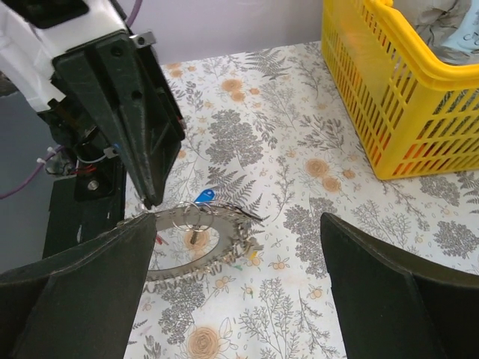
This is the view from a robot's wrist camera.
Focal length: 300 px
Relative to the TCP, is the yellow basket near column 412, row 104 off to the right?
Yep
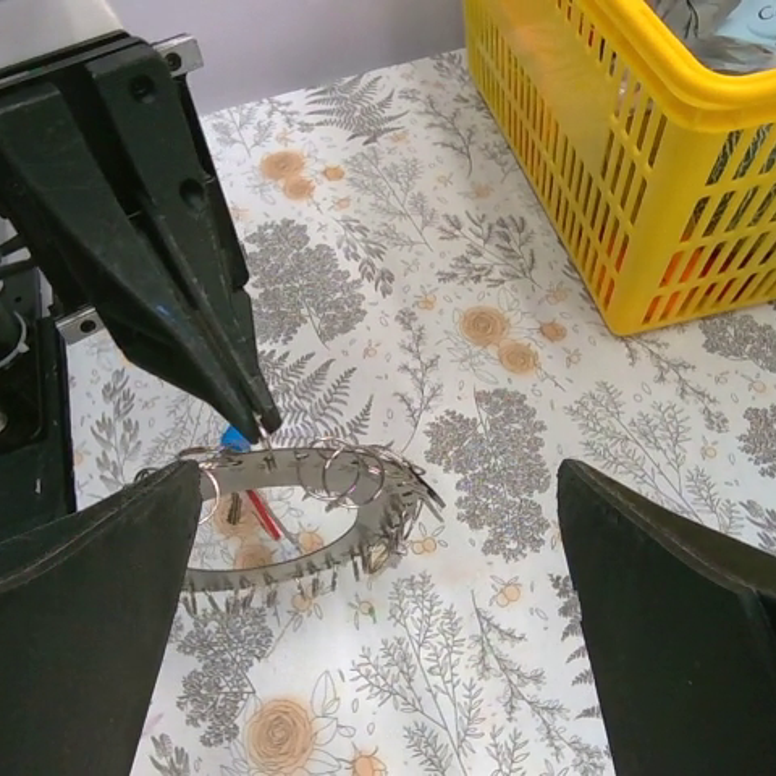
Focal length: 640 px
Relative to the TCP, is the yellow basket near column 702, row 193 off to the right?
Yep
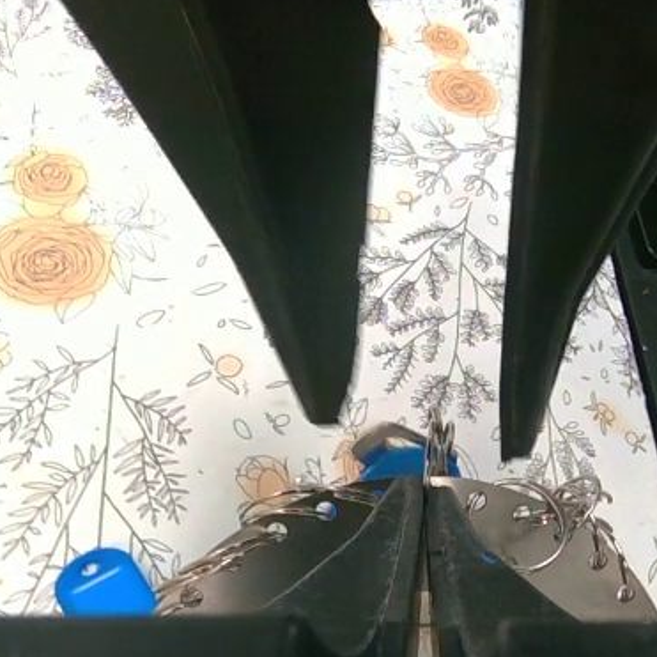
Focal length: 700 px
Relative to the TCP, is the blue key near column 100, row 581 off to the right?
Nope
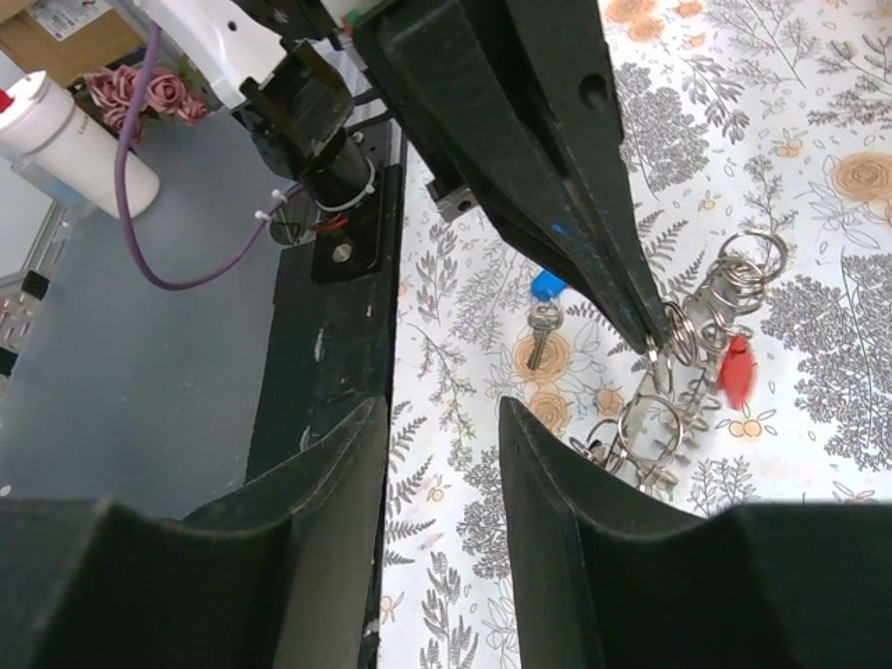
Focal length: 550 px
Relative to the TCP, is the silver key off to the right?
Yep
